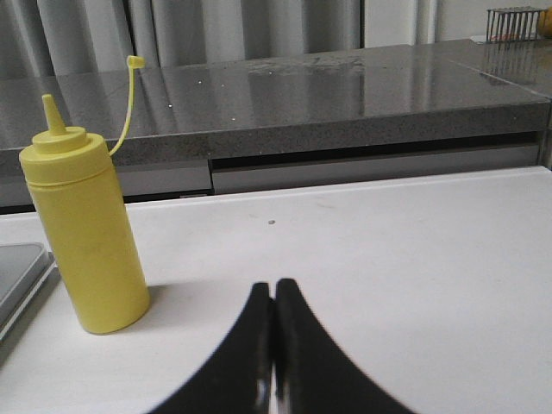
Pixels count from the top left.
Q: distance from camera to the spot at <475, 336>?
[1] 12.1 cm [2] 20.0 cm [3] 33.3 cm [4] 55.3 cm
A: [3] 33.3 cm
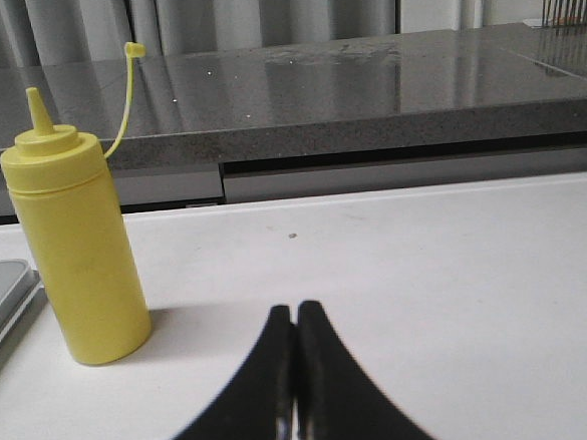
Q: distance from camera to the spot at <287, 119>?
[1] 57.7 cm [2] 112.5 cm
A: [1] 57.7 cm
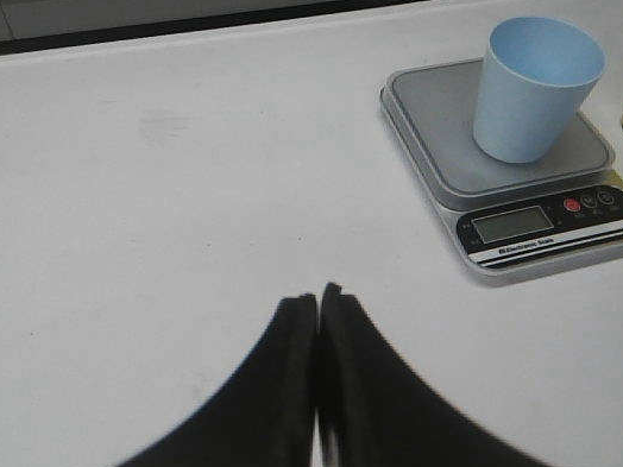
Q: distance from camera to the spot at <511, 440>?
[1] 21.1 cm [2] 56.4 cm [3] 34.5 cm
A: [3] 34.5 cm
